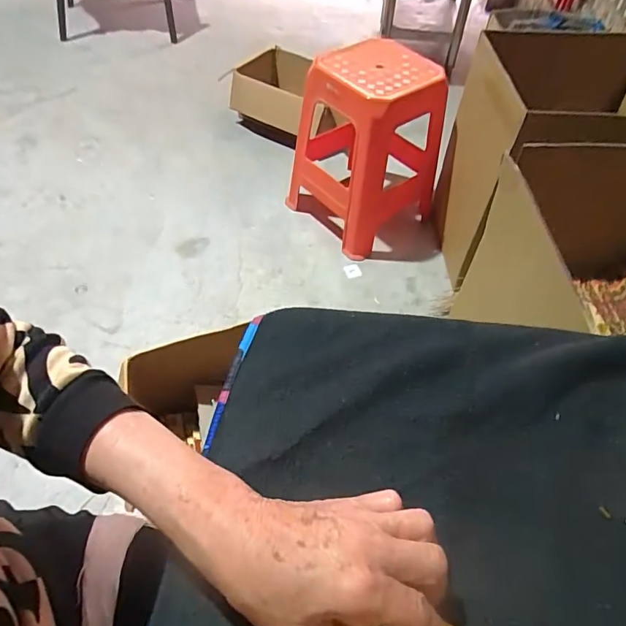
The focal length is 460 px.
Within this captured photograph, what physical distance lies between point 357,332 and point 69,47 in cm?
247.9

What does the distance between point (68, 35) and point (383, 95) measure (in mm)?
1875

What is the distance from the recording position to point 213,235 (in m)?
1.49

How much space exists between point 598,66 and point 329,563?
1449mm

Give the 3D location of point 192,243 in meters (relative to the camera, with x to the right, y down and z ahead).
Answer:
(-0.383, -0.217, 1.483)

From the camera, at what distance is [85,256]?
4.660ft

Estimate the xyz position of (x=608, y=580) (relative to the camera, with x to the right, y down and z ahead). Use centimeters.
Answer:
(20.0, 18.2, 30.0)

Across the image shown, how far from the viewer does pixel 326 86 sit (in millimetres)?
1220

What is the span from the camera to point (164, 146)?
1686 mm

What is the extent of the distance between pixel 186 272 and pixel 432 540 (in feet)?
4.02

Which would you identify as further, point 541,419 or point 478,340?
point 478,340

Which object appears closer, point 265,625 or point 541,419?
point 265,625

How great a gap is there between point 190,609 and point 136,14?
2.84m

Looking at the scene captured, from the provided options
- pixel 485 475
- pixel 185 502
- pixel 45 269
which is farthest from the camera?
pixel 45 269

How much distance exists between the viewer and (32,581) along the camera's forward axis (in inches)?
13.77

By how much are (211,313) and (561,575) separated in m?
1.11

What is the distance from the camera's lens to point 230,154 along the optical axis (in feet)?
5.95

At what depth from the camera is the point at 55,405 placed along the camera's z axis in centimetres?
30.2

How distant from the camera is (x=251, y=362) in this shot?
15.84 inches

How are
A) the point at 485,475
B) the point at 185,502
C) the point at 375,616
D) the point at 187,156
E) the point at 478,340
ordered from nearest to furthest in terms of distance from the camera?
the point at 375,616, the point at 185,502, the point at 485,475, the point at 478,340, the point at 187,156

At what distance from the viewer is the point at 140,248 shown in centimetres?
146.0

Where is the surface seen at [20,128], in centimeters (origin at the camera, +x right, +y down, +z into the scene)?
(-110.3, -68.8, 179.0)

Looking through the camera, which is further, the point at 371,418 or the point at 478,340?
the point at 478,340
